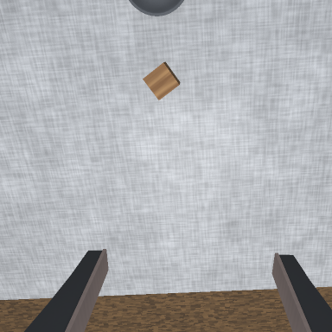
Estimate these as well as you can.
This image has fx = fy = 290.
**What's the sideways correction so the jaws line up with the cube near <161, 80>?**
left: 1.5 inches

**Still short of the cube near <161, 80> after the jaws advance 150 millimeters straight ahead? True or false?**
true

